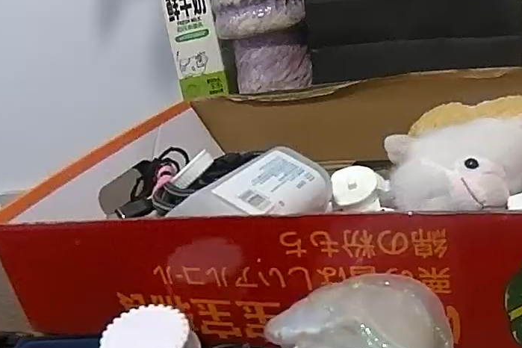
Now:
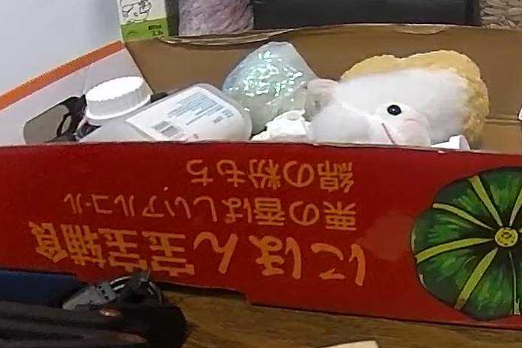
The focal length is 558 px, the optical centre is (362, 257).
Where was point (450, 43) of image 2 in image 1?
[515, 87]
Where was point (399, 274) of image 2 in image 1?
[494, 331]
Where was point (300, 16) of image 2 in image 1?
[360, 62]
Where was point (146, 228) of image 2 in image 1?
[240, 298]
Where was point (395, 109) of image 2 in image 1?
[472, 162]
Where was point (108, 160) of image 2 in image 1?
[198, 234]
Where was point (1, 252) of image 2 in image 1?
[88, 321]
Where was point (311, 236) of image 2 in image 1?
hidden
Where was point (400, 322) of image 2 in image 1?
out of view
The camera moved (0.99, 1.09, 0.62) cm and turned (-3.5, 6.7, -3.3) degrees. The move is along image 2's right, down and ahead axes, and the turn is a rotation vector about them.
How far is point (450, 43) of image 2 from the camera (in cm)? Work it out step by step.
In image 1: (515, 87)
Lens distortion: too large to triangulate
Depth ≈ 36.6 cm
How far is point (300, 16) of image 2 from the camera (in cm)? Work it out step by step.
In image 1: (360, 62)
Lens distortion: too large to triangulate
Depth ≈ 62.5 cm
